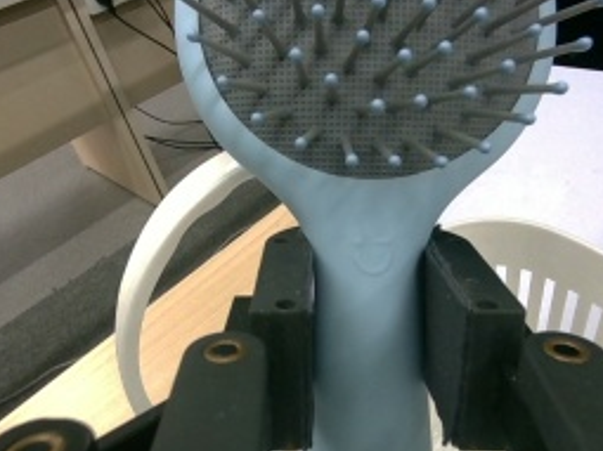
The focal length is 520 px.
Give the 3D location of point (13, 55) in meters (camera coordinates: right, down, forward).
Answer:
(-0.701, -0.414, 1.277)

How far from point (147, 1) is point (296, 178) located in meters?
1.571

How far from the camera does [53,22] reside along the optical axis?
1310mm

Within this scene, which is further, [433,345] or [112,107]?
[112,107]

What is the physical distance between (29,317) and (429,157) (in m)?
1.560

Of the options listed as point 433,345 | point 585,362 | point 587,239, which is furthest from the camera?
point 587,239

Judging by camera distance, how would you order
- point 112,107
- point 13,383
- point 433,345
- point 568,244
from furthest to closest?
point 112,107 > point 13,383 > point 568,244 > point 433,345

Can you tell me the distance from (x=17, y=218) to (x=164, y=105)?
0.766 metres

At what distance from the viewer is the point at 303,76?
85 millimetres

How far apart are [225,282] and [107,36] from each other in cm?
129.1

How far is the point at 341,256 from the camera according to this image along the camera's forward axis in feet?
0.300

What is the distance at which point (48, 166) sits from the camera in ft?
6.964

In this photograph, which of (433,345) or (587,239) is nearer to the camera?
(433,345)

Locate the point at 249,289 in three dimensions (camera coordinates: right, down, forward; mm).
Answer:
(-35, 44, 352)

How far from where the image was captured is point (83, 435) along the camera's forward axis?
6.1 centimetres

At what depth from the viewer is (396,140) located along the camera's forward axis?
0.286 feet

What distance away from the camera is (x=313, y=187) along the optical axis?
0.294ft

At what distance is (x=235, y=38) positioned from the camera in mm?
86

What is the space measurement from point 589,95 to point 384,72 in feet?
1.327

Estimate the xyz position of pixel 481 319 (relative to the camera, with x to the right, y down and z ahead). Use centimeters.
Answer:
(2.6, 1.4, 7.3)

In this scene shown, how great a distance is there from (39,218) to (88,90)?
0.613 metres

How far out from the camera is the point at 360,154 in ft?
0.289
